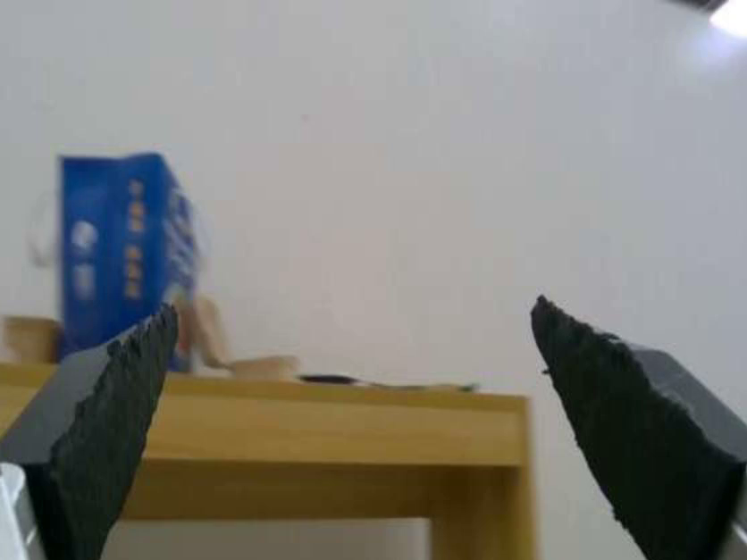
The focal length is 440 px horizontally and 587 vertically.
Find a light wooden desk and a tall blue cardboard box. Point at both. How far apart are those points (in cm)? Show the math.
Light wooden desk: at (251, 429), depth ≈ 61.6 cm
Tall blue cardboard box: at (123, 254), depth ≈ 71.4 cm
Difference across the image ≈ 30.1 cm
Depth difference = 71.4 - 61.6 = 9.8 cm
Distance = sqrt(difference across the image^2 + depth difference^2) = sqrt(30.1^2 + 9.8^2) = 31.7 cm
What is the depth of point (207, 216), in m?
1.102
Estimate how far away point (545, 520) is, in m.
1.195
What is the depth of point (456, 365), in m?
1.195
